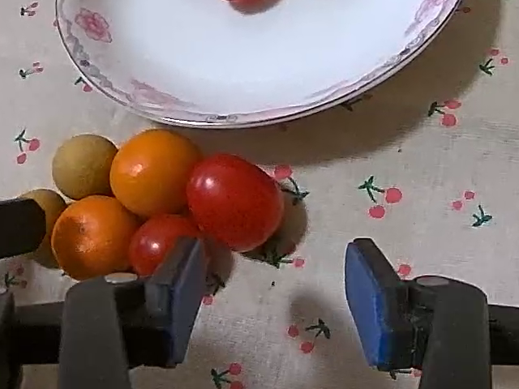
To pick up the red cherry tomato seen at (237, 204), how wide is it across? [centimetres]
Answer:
Roughly 3.6 centimetres.
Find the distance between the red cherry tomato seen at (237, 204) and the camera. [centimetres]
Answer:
Roughly 20.8 centimetres.
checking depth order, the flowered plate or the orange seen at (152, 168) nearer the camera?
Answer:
The orange.
